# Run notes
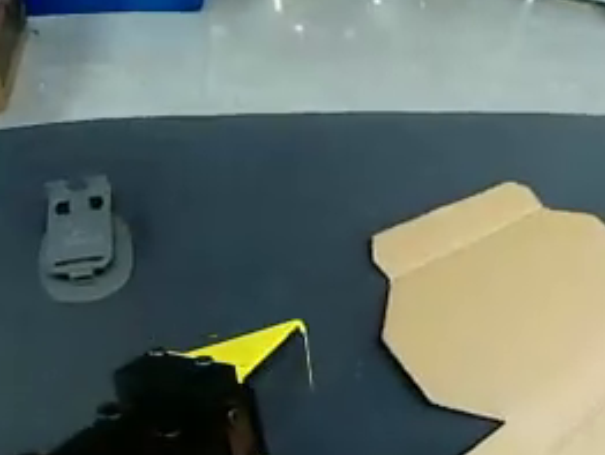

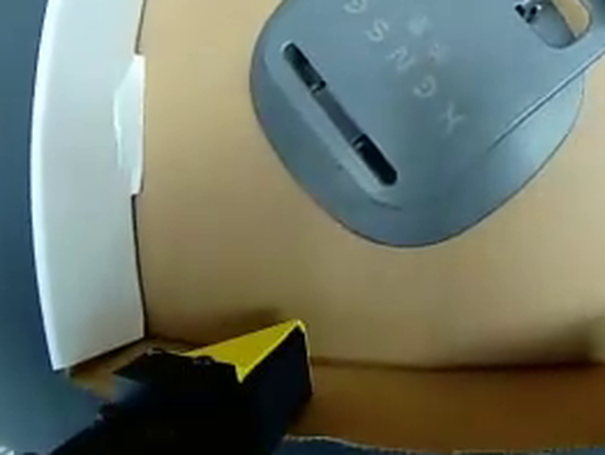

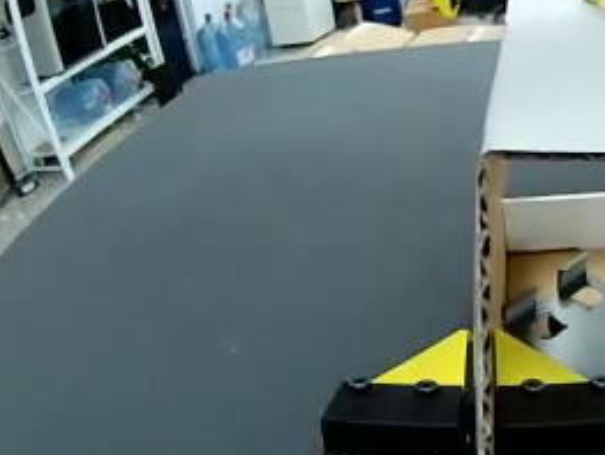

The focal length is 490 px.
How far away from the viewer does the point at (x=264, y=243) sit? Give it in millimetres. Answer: Looks like 363 mm.
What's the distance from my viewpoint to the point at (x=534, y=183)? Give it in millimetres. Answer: The point at (x=534, y=183) sits about 309 mm away.
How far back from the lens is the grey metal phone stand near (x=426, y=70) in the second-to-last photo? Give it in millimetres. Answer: Somewhere near 100 mm.
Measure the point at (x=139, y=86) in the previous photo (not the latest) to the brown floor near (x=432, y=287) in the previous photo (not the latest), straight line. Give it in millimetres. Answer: That's roughly 106 mm.
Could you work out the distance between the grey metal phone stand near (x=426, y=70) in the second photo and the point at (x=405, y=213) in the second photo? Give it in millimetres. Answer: Looks like 34 mm.
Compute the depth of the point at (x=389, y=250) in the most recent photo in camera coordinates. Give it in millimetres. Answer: 315 mm, roughly.
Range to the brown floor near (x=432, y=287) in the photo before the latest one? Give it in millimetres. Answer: The brown floor near (x=432, y=287) in the photo before the latest one sits about 123 mm away.
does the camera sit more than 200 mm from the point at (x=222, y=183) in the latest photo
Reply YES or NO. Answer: YES
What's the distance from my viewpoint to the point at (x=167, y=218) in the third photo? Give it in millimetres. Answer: The camera is 439 mm from the point at (x=167, y=218) in the third photo.
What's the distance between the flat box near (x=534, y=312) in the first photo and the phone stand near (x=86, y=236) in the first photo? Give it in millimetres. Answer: roughly 355 mm
